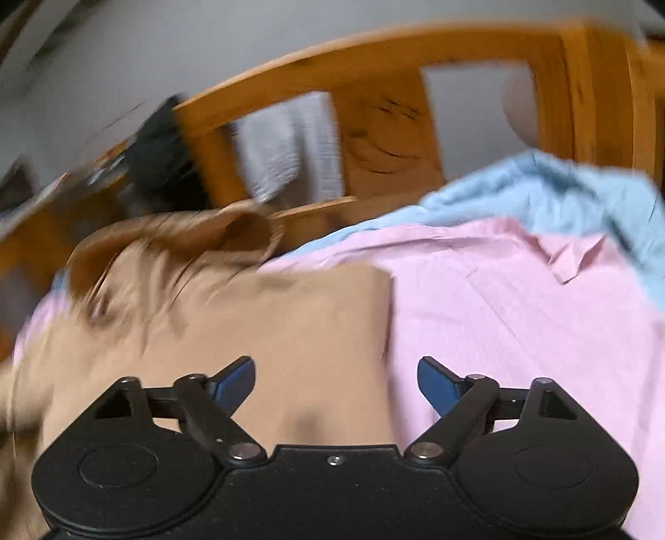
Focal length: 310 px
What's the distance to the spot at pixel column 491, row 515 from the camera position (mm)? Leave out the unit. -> 35
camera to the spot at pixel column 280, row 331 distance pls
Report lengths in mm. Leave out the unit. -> 248
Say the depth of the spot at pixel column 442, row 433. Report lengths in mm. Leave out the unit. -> 61
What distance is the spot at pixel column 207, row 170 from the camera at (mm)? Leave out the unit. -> 380
